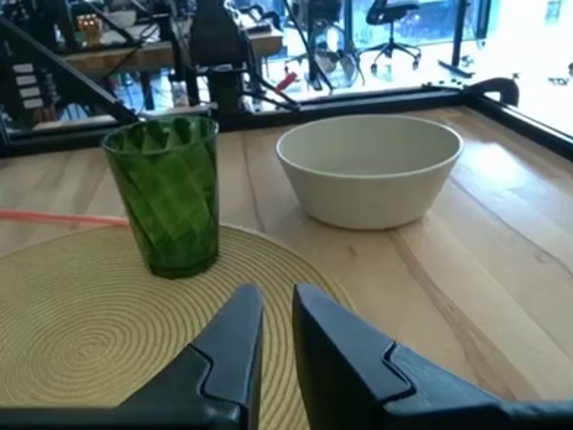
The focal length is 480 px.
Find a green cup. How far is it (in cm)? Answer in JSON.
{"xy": [173, 192], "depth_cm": 34.5}
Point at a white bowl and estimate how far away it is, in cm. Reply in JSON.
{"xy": [367, 164], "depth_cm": 51.7}
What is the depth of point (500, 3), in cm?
386.0
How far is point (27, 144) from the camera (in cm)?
72.0
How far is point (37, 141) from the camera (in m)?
0.725
